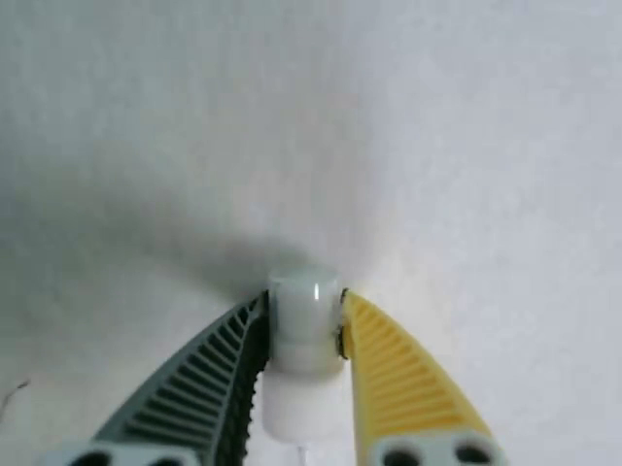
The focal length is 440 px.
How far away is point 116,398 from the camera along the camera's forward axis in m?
0.14

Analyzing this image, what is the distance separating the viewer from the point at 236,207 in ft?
0.43

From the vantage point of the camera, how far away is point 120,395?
0.14m

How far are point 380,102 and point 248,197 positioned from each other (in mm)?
48

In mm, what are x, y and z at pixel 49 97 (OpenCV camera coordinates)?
(-70, -37, 119)

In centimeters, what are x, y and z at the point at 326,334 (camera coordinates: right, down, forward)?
(0.4, 2.8, 12.3)

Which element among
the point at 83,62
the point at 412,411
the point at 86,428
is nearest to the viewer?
the point at 412,411

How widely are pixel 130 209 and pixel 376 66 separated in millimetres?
82

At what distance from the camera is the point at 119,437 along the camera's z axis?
0.269 feet

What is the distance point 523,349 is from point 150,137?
0.14m

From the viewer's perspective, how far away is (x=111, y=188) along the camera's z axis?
12.7cm

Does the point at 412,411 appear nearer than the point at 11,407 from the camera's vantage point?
Yes

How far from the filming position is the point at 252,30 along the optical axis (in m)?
0.12

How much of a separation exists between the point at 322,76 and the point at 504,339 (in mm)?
106

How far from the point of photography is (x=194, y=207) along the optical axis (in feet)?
0.43

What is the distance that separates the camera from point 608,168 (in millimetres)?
139

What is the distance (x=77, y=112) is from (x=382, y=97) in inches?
3.35

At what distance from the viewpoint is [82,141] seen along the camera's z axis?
0.12m

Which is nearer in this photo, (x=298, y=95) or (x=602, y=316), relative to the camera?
(x=298, y=95)

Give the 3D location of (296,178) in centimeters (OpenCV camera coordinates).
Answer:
(-0.4, -1.7, 13.1)

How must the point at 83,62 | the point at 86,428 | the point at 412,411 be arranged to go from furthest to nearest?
the point at 86,428
the point at 83,62
the point at 412,411

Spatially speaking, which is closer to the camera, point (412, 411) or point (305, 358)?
point (412, 411)

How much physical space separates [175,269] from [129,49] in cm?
6.3
